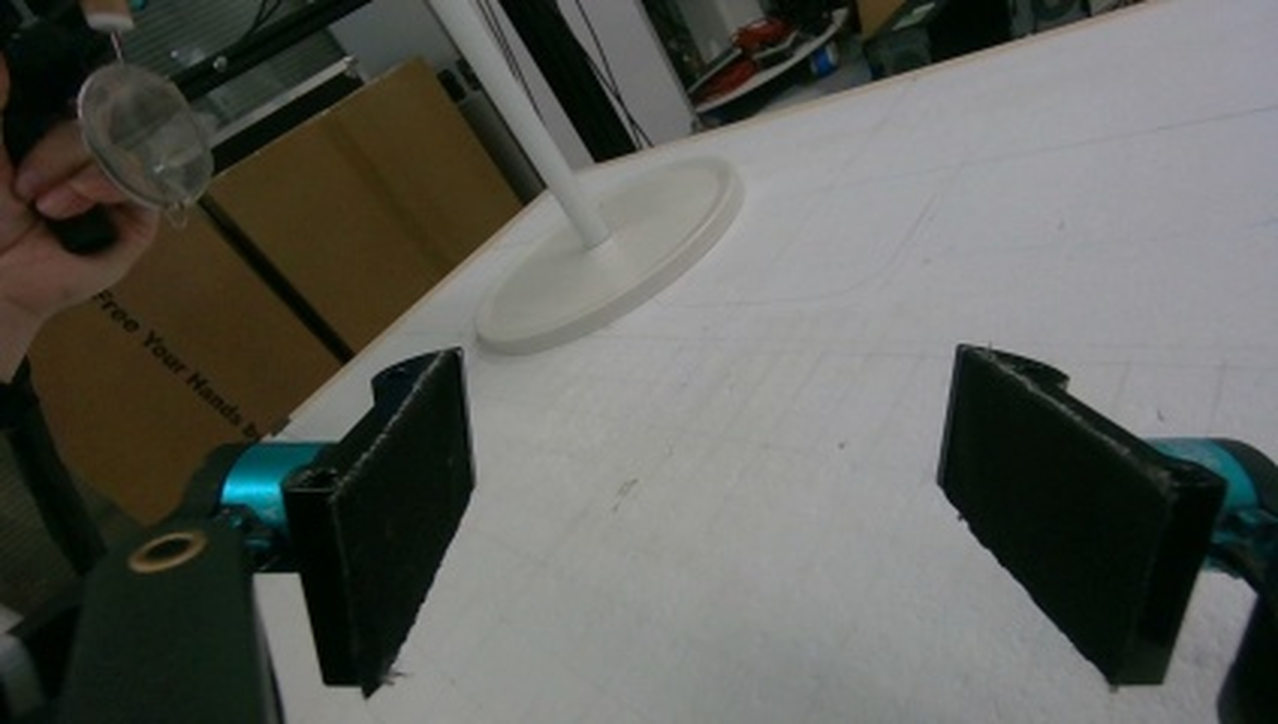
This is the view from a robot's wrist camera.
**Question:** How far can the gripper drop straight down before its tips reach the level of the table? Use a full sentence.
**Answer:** To bring its tips level with the table, the hand must descend 9 cm.

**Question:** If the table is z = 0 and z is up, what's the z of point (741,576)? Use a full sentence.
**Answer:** Point (741,576) is 0 cm above the table.

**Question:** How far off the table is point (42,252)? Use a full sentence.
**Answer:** Point (42,252) is 19 cm above the table.

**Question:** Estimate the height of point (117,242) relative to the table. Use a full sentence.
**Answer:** Relative to the table, the height of point (117,242) is 18 cm.

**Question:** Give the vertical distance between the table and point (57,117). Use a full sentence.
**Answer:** Relative to the table, the height of point (57,117) is 24 cm.

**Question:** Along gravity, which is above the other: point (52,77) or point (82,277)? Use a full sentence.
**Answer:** The one that's higher is point (52,77).

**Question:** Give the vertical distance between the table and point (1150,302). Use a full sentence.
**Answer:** Point (1150,302) is 0 cm above the table.

